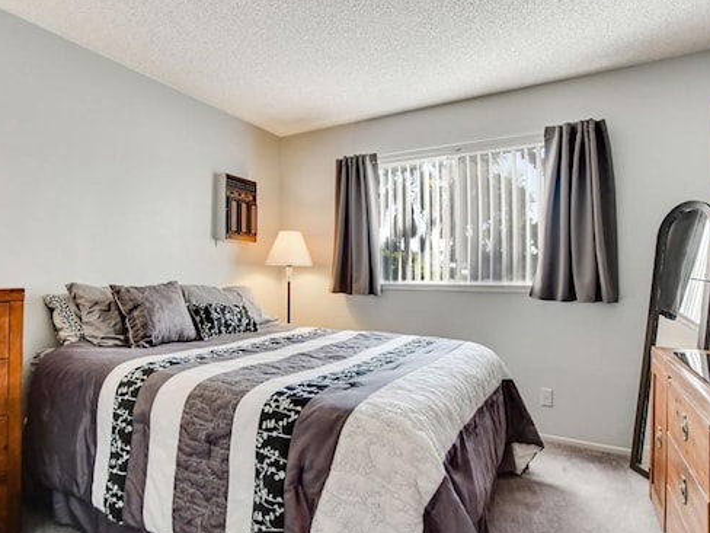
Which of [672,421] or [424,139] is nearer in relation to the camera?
[672,421]

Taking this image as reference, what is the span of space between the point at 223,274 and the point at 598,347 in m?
2.78

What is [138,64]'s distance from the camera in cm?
273

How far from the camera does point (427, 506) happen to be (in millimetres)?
1173

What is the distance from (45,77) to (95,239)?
3.01 feet

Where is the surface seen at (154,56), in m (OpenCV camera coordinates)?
(-1.23, -1.29, 2.61)

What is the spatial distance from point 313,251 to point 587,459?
2.59 meters

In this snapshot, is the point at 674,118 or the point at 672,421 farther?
the point at 674,118

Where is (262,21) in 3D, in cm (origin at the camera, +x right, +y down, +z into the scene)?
(-49, -128, 225)

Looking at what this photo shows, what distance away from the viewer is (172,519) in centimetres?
147

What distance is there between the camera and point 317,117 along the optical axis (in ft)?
12.1

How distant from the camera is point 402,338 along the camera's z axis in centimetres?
262

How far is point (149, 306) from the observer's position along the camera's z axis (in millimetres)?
2322

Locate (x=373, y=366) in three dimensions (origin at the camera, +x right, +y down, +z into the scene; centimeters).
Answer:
(8, 43, 189)

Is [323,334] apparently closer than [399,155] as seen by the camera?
Yes

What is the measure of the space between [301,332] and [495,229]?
1.64m

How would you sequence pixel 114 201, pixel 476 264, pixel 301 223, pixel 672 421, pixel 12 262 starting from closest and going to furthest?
pixel 672 421, pixel 12 262, pixel 114 201, pixel 476 264, pixel 301 223

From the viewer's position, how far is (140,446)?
1.59 m

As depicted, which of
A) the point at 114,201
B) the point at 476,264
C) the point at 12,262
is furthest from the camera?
the point at 476,264

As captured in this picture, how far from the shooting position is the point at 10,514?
5.56ft

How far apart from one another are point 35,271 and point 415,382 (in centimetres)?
208

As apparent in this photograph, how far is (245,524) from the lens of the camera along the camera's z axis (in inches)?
53.0

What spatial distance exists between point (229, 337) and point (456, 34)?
2.18m
